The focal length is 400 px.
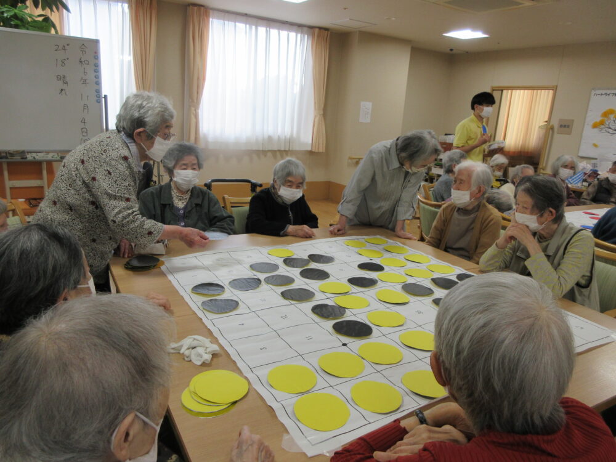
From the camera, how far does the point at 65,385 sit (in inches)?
22.3

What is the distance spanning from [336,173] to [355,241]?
450cm

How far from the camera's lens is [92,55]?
338 cm

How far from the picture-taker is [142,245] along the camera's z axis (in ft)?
5.60

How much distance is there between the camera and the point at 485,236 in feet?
7.57

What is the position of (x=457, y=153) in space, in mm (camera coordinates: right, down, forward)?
(1514, -780, 4039)

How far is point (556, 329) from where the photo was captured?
0.70 metres

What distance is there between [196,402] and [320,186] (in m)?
5.97

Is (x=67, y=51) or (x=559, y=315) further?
(x=67, y=51)

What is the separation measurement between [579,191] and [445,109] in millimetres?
3209

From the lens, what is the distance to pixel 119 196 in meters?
1.64

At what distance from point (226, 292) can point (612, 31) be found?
5985mm

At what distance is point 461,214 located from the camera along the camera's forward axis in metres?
2.40

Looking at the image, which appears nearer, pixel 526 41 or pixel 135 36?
pixel 135 36

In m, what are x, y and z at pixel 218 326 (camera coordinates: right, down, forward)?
(-0.28, 0.30, 1.26)

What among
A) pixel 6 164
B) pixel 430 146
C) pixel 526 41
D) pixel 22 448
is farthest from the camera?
pixel 526 41

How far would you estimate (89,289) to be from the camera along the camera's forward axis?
1159 mm

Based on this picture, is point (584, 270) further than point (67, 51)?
No

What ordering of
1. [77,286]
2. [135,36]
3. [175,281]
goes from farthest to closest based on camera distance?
[135,36], [175,281], [77,286]

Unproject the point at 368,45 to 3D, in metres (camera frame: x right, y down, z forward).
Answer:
(0.91, -2.79, 6.02)

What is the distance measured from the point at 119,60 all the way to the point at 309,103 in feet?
8.83

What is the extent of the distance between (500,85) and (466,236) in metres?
5.65

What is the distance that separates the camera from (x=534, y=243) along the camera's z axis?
5.64 feet
